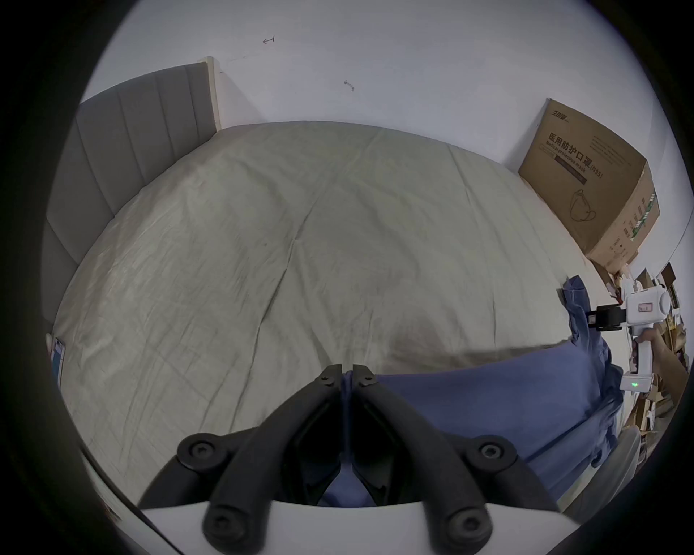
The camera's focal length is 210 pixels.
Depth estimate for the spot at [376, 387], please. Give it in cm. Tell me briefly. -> Around 8.2 centimetres.
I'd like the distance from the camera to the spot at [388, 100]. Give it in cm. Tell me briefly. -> Roughly 60.7 centimetres.
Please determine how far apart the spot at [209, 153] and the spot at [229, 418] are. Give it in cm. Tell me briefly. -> Approximately 67.0 centimetres.
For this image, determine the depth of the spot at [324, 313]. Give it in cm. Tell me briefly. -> Close to 19.6 centimetres.
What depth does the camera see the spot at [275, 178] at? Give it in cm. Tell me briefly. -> 34.2 centimetres, roughly.
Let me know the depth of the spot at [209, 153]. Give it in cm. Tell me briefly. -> 45.1 centimetres.
